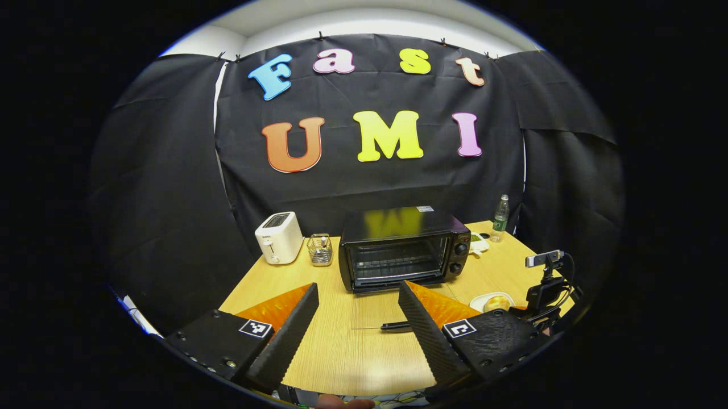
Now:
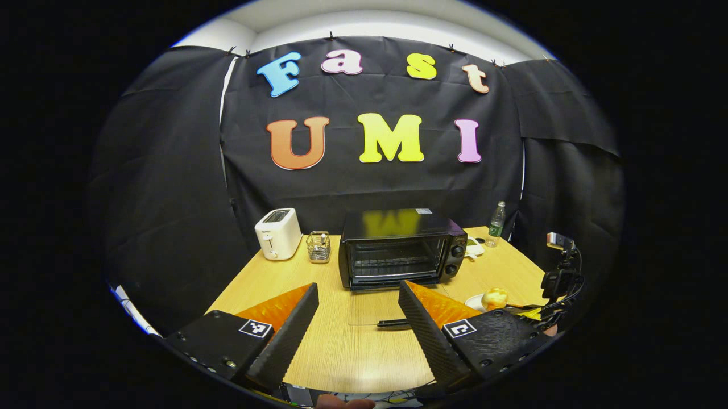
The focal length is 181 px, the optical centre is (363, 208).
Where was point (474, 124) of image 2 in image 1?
[472, 117]
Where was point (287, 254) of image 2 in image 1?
[289, 258]
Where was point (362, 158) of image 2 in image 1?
[360, 157]
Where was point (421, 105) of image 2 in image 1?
[417, 101]
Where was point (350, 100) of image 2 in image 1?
[344, 99]
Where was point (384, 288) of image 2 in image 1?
[388, 289]
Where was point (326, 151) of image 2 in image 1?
[323, 152]
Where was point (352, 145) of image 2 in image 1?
[350, 144]
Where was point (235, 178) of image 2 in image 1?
[234, 183]
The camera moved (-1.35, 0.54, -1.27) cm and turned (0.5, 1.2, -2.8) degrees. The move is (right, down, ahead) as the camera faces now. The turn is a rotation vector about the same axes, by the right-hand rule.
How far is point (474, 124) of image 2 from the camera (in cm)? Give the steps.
Same point in image 1: (472, 117)
Lens distortion: too large to triangulate
Estimated depth ≈ 76.6 cm
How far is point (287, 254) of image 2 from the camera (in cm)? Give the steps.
Same point in image 1: (289, 258)
Lens distortion: too large to triangulate
Estimated depth ≈ 60.3 cm
